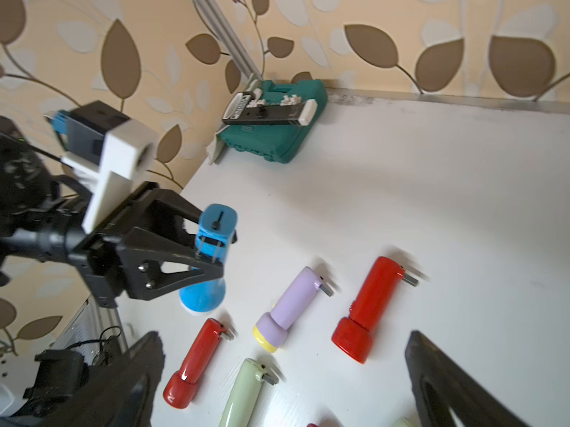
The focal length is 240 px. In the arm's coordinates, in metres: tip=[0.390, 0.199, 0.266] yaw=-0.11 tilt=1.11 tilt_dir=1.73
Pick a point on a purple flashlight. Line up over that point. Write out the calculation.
Purple flashlight: pixel (270, 331)
Spot straight below the gripper: (387, 370)
Offset right in the picture ≈ -0.141 m
Offset up in the picture ≈ 0.044 m
Picture right, in the arm's axes = (cos(yaw), sin(yaw)) = (cos(-0.11), sin(-0.11)) = (0.994, -0.110)
Picture up, in the arm's axes = (-sin(yaw), cos(yaw)) = (0.110, 0.994)
Move = offset right × picture right + offset up × picture up = -0.141 × (0.994, -0.110) + 0.044 × (0.110, 0.994) = (-0.135, 0.059) m
New position = tip + move = (0.390, 0.199) + (-0.135, 0.059) = (0.255, 0.258) m
Length of the move = √((-0.135)² + 0.059²) = 0.147 m
Lined up before moving (within 0.02 m)? 0.147 ≥ 0.02, so no
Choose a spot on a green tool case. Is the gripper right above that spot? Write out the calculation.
Green tool case: pixel (272, 142)
Spot straight below the gripper: (387, 370)
Offset right in the picture ≈ -0.136 m
Offset up in the picture ≈ 0.376 m
Picture right, in the arm's axes = (cos(yaw), sin(yaw)) = (cos(-0.11), sin(-0.11)) = (0.994, -0.110)
Picture up, in the arm's axes = (-sin(yaw), cos(yaw)) = (0.110, 0.994)
Move = offset right × picture right + offset up × picture up = -0.136 × (0.994, -0.110) + 0.376 × (0.110, 0.994) = (-0.094, 0.389) m
New position = tip + move = (0.390, 0.199) + (-0.094, 0.389) = (0.296, 0.588) m
Length of the move = √((-0.094)² + 0.389²) = 0.400 m
Lined up (within 0.02 m)? 0.400 ≥ 0.02, so no
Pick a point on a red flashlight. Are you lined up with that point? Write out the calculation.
Red flashlight: pixel (181, 388)
Spot straight below the gripper: (387, 370)
Offset right in the picture ≈ -0.305 m
Offset up in the picture ≈ -0.022 m
Picture right, in the arm's axes = (cos(yaw), sin(yaw)) = (cos(-0.11), sin(-0.11)) = (0.994, -0.110)
Picture up, in the arm's axes = (-sin(yaw), cos(yaw)) = (0.110, 0.994)
Move = offset right × picture right + offset up × picture up = -0.305 × (0.994, -0.110) + (-0.022) × (0.110, 0.994) = (-0.306, 0.012) m
New position = tip + move = (0.390, 0.199) + (-0.306, 0.012) = (0.084, 0.211) m
Length of the move = √((-0.306)² + 0.012²) = 0.306 m
Lined up (within 0.02 m)? 0.306 ≥ 0.02, so no
